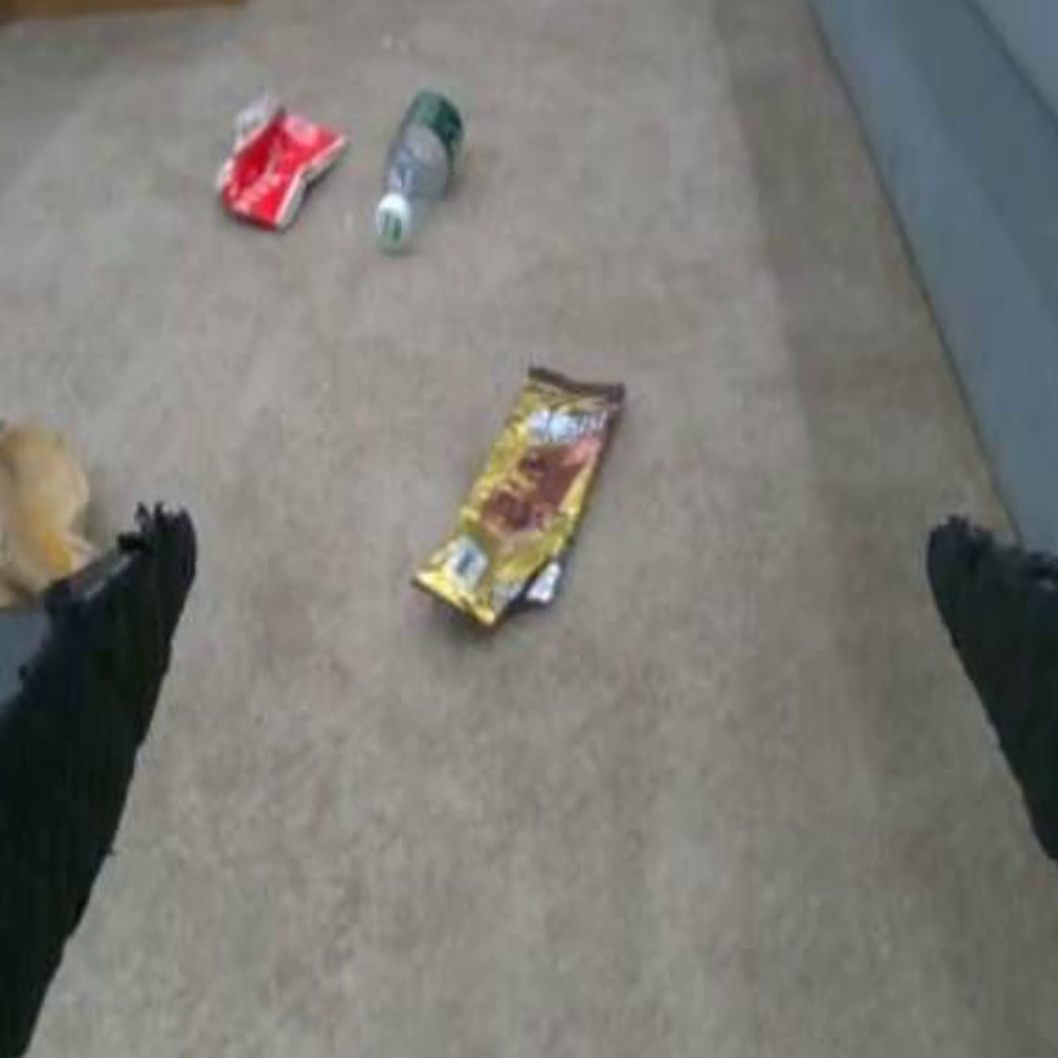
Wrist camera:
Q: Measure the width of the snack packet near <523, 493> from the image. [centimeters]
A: approx. 7.4 centimeters
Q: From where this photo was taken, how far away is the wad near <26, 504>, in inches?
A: approx. 22.6 inches
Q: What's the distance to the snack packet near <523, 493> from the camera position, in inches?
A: approx. 23.8 inches
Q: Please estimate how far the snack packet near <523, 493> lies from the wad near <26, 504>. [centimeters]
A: approx. 31.8 centimeters
